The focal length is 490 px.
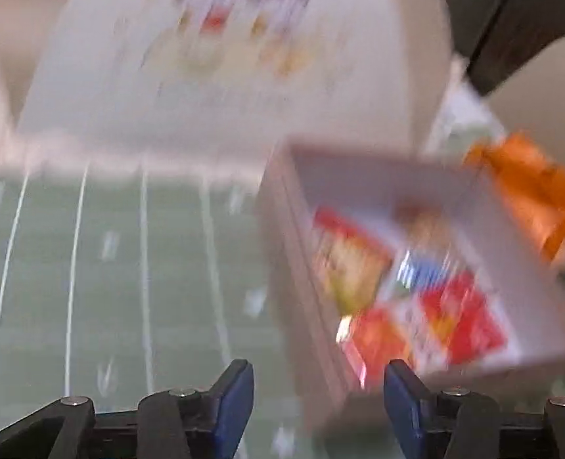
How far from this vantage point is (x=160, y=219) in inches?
14.40

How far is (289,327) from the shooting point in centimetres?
31.5

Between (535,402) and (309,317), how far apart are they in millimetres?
205

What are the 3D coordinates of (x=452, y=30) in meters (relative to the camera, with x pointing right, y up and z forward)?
(0.694, 0.840, 1.850)

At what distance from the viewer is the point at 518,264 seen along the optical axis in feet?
1.23

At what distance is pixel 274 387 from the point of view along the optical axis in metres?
0.29

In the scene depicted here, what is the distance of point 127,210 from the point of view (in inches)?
14.32

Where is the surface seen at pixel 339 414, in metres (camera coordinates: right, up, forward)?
(0.030, -0.100, 0.253)

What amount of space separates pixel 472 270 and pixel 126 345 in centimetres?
27.6

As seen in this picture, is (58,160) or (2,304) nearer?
(2,304)

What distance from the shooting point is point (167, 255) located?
0.34 meters

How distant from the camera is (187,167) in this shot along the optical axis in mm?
409

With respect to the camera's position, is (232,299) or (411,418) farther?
(232,299)

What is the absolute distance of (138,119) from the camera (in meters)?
0.40

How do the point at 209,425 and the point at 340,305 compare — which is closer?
the point at 209,425

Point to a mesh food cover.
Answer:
[210, 14]

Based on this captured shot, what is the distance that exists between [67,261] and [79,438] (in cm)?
26.6

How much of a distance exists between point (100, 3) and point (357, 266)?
0.30 metres
